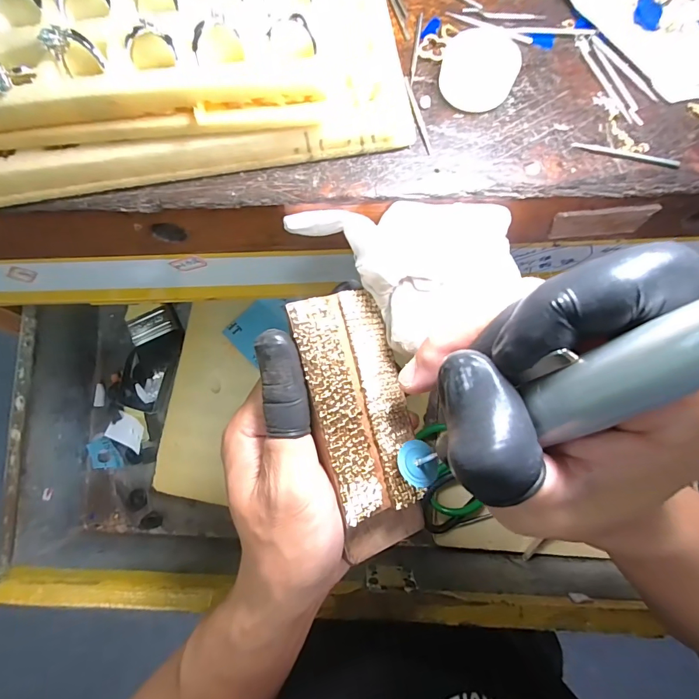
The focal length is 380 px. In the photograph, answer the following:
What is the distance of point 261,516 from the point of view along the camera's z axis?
0.164 m

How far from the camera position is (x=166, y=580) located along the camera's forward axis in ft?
1.028

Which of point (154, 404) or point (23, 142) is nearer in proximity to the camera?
point (23, 142)

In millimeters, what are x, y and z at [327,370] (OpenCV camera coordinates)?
(-10, 9, 172)

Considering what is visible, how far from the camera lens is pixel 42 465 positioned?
0.349 meters

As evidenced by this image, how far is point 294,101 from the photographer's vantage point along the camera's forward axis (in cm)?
14.5

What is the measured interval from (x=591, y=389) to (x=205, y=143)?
0.531 feet

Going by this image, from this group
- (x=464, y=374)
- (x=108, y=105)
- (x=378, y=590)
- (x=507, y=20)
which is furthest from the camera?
(x=378, y=590)

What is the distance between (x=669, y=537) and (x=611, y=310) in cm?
13.6

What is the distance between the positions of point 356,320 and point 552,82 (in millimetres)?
142

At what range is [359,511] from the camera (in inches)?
6.81

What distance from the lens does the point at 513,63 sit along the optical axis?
0.165m

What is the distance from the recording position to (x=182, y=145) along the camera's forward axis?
15.3 centimetres

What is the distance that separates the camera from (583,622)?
29.5 centimetres

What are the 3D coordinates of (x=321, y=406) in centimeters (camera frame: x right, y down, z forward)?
(-1.3, 2.5, 17.0)

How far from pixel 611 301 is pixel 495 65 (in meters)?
0.135

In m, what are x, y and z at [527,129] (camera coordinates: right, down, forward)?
(0.080, -0.098, 0.170)

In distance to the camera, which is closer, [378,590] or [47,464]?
[378,590]

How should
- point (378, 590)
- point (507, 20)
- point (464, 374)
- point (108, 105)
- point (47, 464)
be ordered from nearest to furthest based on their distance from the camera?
point (464, 374) < point (108, 105) < point (507, 20) < point (378, 590) < point (47, 464)

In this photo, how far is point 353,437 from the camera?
175 millimetres

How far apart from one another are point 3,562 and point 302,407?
1.127 feet

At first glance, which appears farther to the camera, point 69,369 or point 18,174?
point 69,369

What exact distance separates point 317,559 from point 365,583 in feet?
0.599
